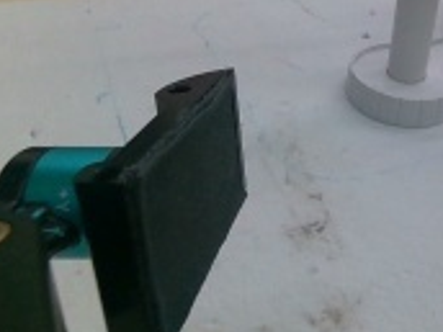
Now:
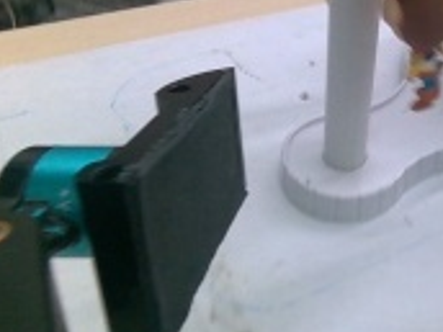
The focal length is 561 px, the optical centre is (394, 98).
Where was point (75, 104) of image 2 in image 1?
[163, 24]
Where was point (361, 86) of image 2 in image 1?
out of view
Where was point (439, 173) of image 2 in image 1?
out of view
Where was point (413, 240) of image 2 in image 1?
out of view
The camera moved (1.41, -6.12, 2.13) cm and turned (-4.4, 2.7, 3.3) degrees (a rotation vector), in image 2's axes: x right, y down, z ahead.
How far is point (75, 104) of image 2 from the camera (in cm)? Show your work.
Same point in image 1: (163, 24)
Lens distortion: small
Without the rotation = (163, 24) rotated by (4.4, -2.7, -3.3) degrees = (123, -8)
Shift in y = -8 - 104 = -112 px
Pixels from centre = -8 - 98 = -106 px
Depth = (focal length * move down - pixels from centre * move ahead) / shift = (561 * (-6.12) - (-106) * 2.13) / (-112) = (-3433.32 - (-225.78)) / (-112) = -3207.54 / (-112) = 28.6 cm
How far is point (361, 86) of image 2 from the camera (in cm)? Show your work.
Same point in image 1: out of view, so can't triangulate
Depth by eye: about 22.7 cm
